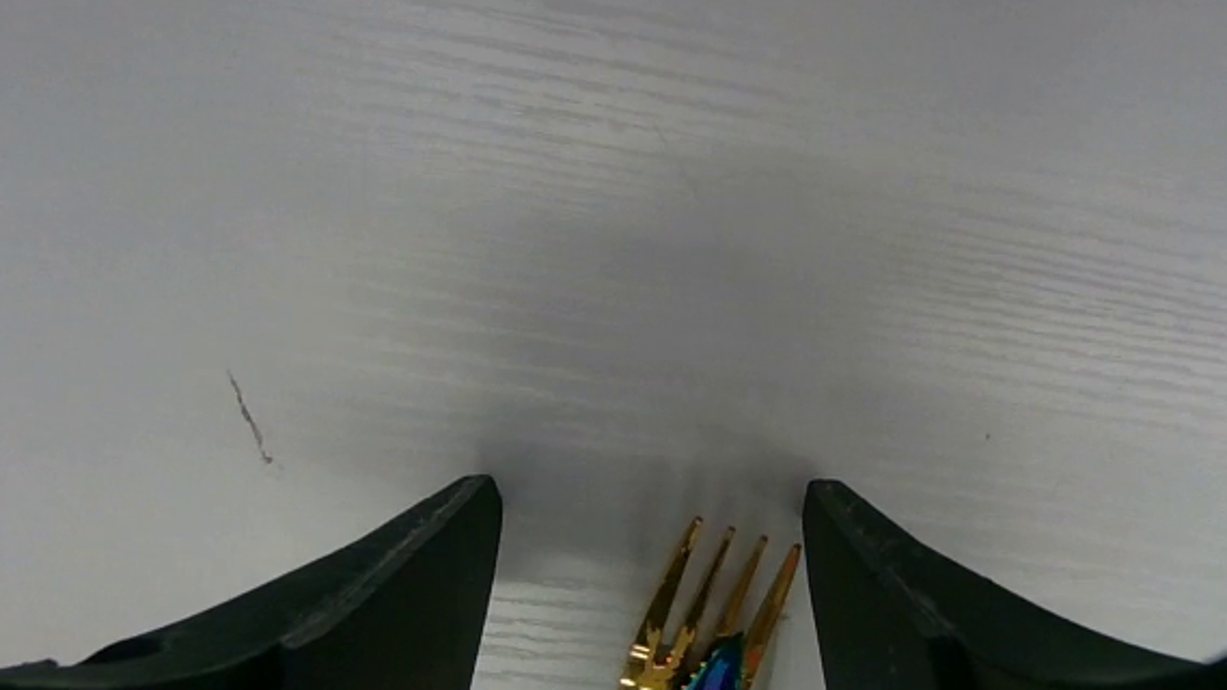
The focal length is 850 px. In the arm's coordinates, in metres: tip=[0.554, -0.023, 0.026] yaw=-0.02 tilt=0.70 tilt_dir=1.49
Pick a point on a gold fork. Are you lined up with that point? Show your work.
Gold fork: at (658, 667)
Spot straight below the gripper: (648, 496)
Error right in the image ~ 0.002 m
Error up in the image ~ -0.031 m
Image right, in the arm's axes = (cos(yaw), sin(yaw)) = (cos(-0.02), sin(-0.02)) = (1.000, -0.020)
Image up, in the arm's axes = (-sin(yaw), cos(yaw)) = (0.020, 1.000)
Move = error right * image right + error up * image up = 0.002 * (1.000, -0.020) + (-0.031) * (0.020, 1.000) = (0.001, -0.031) m
Goal = tip + move = (0.554, -0.023) + (0.001, -0.031) = (0.555, -0.054) m
Length of the move = sqrt(0.001**2 + (-0.031)**2) = 0.031 m
Lined up (within 0.02 m)? 0.031 >= 0.02, so no
